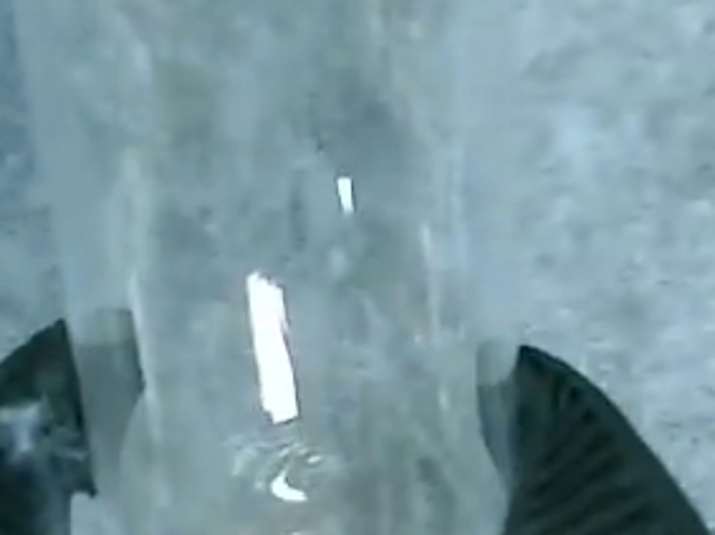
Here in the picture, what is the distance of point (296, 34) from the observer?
0.107 metres

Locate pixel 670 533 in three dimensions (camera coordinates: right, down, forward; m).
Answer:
(0.025, 0.021, 0.094)

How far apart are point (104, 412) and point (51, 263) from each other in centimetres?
2.0

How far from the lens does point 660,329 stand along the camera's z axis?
0.428 ft

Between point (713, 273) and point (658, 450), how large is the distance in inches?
0.94

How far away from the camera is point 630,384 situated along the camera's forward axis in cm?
13.4

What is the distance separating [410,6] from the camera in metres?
0.107

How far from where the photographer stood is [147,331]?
0.122 metres

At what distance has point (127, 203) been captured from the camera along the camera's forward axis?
0.116 m

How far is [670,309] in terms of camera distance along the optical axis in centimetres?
12.9

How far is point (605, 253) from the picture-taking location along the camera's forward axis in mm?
126

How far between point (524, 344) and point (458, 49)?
0.034 meters

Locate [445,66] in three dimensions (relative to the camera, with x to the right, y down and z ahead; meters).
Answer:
(0.009, -0.020, 0.111)

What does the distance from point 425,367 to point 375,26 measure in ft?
0.124

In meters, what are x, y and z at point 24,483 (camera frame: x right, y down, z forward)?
(-0.028, 0.018, 0.100)

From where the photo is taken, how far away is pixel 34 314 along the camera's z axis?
0.421 feet
